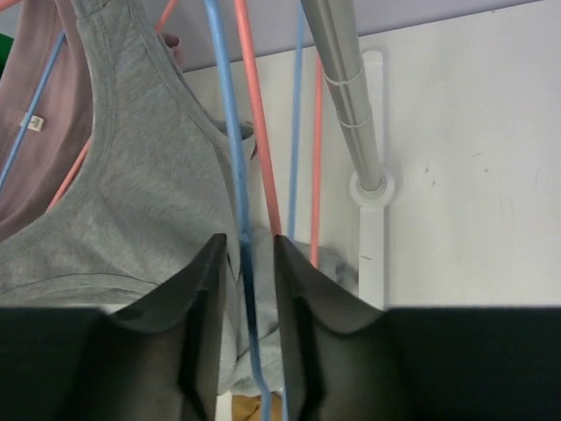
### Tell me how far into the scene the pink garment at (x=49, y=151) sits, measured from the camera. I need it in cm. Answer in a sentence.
Relative to the camera, the pink garment at (x=49, y=151) sits at a depth of 31 cm.

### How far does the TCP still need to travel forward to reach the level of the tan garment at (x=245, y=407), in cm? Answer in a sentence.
Along the gripper's pointing direction, the tan garment at (x=245, y=407) lies ahead of the fingertips by 2 cm.

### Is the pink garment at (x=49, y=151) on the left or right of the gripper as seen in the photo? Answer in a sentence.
In this image, the pink garment at (x=49, y=151) sits on the gripper's left.

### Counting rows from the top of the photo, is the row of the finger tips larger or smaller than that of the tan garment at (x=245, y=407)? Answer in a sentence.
The row number is smaller for the finger tips.

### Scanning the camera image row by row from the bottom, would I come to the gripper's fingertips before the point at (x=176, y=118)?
Yes.

